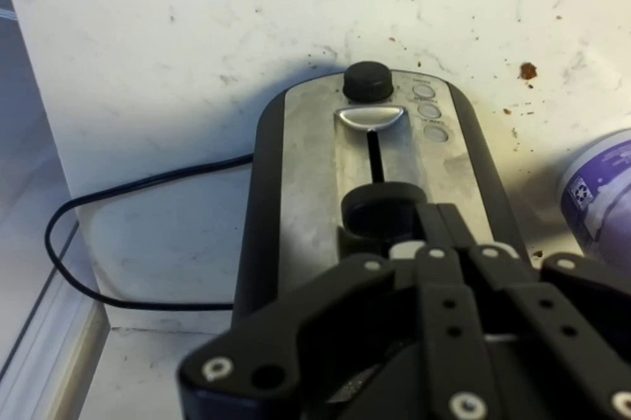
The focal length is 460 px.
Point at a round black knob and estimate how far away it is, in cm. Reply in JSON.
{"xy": [366, 77], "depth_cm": 25.4}
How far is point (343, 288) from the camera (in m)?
0.11
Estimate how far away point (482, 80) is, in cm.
31.2
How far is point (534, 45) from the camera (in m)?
0.30
